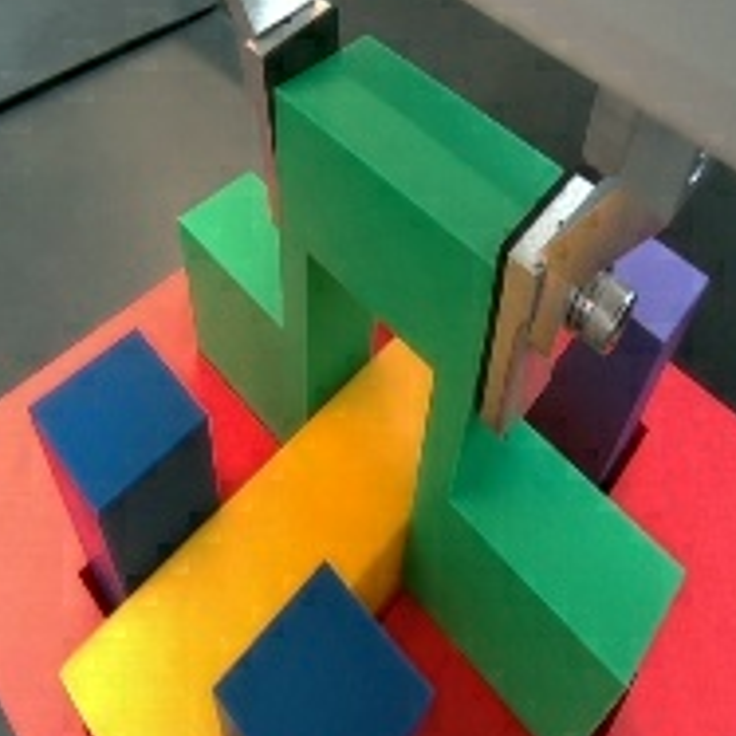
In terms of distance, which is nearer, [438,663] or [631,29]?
[631,29]

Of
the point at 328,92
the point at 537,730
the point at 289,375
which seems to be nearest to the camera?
the point at 328,92

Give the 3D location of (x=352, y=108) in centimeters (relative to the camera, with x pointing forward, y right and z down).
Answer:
(12.9, -0.3, -4.0)

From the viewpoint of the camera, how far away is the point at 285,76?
0.132 m

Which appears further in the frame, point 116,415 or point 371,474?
point 371,474

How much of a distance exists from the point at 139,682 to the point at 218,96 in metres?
0.337

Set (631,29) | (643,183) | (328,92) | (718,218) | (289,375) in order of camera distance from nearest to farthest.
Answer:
1. (631,29)
2. (643,183)
3. (328,92)
4. (289,375)
5. (718,218)

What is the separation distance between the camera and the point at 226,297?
0.613 ft

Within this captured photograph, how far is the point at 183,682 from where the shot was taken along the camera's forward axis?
0.453 feet

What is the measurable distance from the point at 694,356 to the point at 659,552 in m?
0.195

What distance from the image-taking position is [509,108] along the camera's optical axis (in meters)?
0.337

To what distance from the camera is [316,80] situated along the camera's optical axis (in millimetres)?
133

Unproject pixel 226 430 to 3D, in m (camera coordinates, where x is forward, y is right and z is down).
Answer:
(0.210, -0.049, 0.016)

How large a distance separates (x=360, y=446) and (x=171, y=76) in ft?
1.052

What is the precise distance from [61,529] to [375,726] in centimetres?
12.3

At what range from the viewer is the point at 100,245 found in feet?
1.084

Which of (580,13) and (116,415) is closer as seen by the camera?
(580,13)

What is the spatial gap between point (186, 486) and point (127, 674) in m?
0.035

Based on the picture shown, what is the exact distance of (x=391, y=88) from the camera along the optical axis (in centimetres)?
13.4

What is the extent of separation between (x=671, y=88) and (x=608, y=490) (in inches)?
7.46

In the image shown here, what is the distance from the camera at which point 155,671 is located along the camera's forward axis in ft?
0.456

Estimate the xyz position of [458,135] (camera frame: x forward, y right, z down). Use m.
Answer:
(0.126, 0.018, -0.035)

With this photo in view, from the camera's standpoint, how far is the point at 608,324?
0.331 feet
